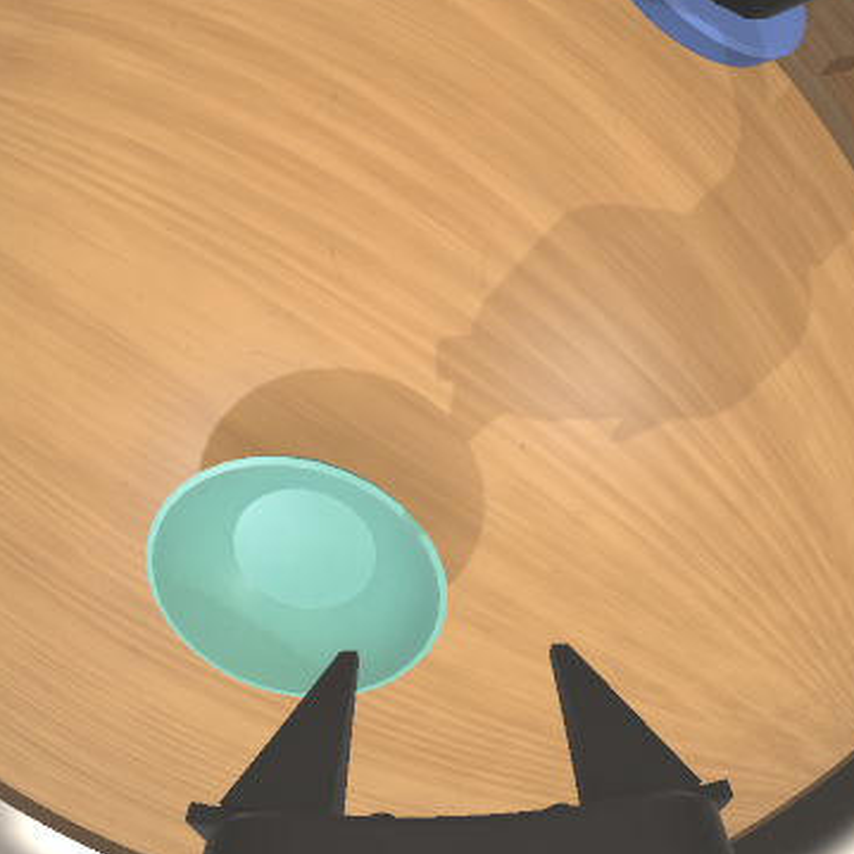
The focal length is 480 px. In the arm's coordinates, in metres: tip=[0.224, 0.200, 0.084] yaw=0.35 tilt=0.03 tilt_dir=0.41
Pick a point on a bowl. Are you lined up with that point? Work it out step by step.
Bowl: pixel (296, 574)
Spot straight below the gripper: (439, 523)
Offset right in the picture ≈ -0.066 m
Offset up in the picture ≈ -0.022 m
Picture right, in the arm's axes = (cos(yaw), sin(yaw)) = (cos(0.35), sin(0.35)) = (0.939, 0.343)
Picture up, in the arm's axes = (-sin(yaw), cos(yaw)) = (-0.343, 0.939)
Move = offset right × picture right + offset up × picture up = -0.066 × (0.939, 0.343) + (-0.022) × (-0.343, 0.939) = (-0.054, -0.043) m
New position = tip + move = (0.224, 0.200) + (-0.054, -0.043) = (0.170, 0.157) m
Distance to move = √((-0.054)² + (-0.043)²) = 0.069 m
Lined up (within 0.02 m)? 0.069 ≥ 0.02, so no
